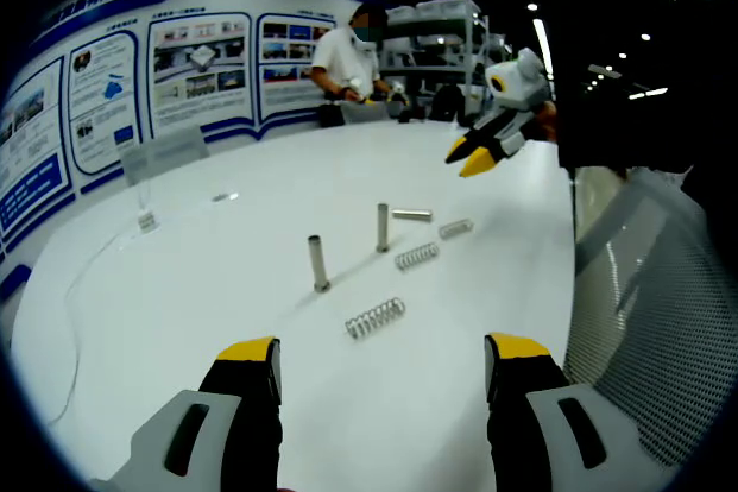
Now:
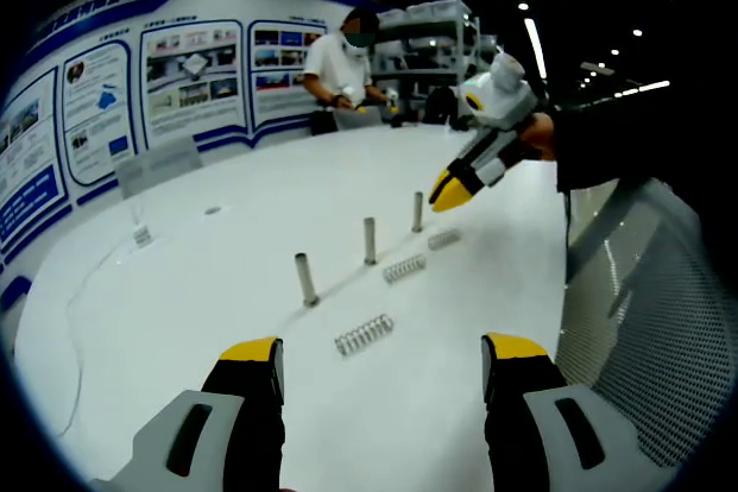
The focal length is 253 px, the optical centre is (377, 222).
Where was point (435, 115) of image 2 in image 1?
[442, 113]
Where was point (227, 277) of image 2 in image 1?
[235, 262]
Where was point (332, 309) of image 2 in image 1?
[343, 294]
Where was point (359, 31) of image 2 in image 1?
[368, 26]
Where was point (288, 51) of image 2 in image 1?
[296, 45]
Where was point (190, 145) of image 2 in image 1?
[197, 136]
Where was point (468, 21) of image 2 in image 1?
[478, 20]
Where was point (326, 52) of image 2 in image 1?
[334, 46]
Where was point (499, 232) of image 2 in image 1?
[509, 225]
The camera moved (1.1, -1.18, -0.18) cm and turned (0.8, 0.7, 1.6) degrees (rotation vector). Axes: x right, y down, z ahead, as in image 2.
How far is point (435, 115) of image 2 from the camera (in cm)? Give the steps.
Match in image 1: (442, 113)
Lens distortion: too large to triangulate
Depth by eye ~ 222.3 cm
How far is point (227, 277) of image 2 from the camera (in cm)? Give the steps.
Match in image 1: (235, 262)
Lens distortion: too large to triangulate
Depth by eye ~ 27.2 cm
